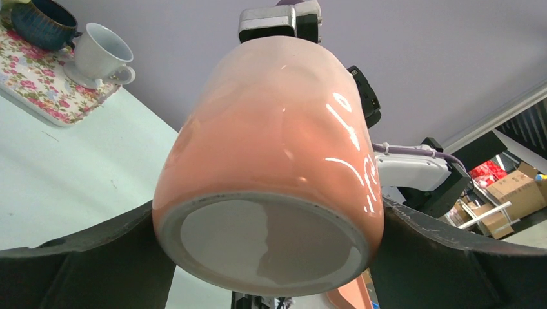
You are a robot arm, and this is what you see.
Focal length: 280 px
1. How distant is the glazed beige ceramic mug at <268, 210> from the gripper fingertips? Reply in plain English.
About 70 millimeters.
